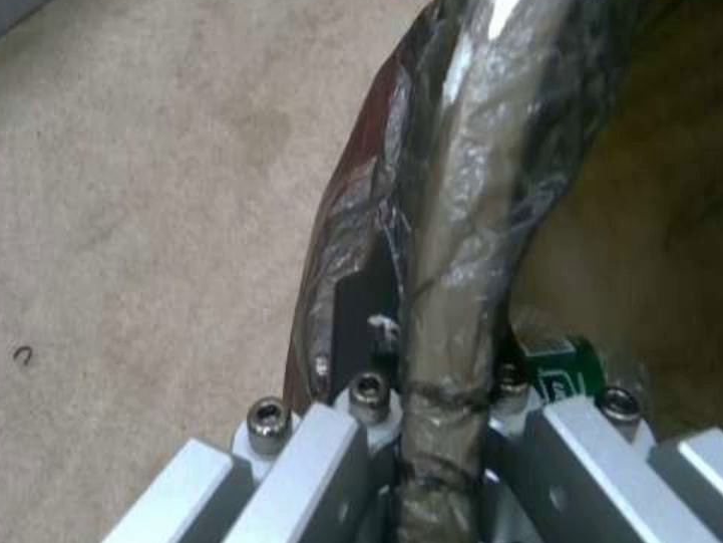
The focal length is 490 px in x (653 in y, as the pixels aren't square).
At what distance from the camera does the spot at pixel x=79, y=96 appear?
Roughly 53.4 centimetres.
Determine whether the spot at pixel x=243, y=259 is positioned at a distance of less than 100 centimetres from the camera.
Yes.
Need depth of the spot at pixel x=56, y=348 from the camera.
Roughly 39.8 centimetres.
